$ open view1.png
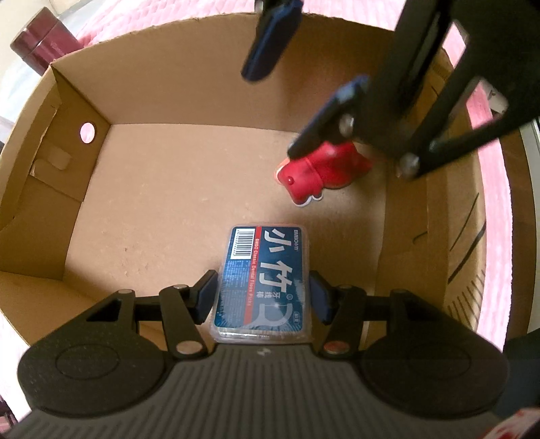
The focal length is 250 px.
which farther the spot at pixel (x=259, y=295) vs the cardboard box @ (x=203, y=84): The cardboard box @ (x=203, y=84).
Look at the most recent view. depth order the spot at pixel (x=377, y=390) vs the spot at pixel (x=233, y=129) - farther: The spot at pixel (x=233, y=129).
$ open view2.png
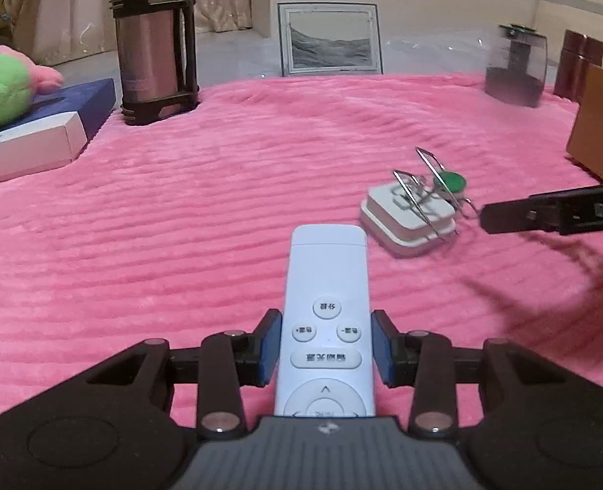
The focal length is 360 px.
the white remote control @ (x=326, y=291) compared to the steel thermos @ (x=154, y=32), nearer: The white remote control.
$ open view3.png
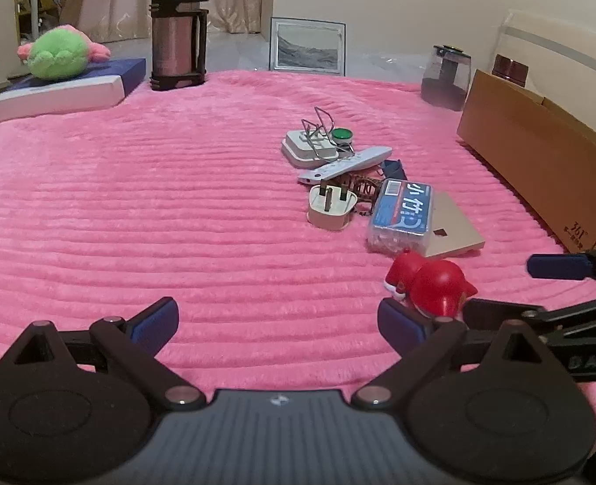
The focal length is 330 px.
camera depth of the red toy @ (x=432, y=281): 0.22 metres.
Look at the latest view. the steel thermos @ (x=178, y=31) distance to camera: 0.56 metres.
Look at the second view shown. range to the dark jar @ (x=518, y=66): 0.54 metres.
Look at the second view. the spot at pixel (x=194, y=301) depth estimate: 0.23 metres.
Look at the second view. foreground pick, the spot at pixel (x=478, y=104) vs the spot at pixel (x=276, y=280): The spot at pixel (x=276, y=280).
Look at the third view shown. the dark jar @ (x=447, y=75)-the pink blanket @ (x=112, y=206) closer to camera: The pink blanket.
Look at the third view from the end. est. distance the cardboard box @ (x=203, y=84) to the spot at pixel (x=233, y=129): 0.06 metres.
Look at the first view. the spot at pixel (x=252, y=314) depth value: 0.12 metres.
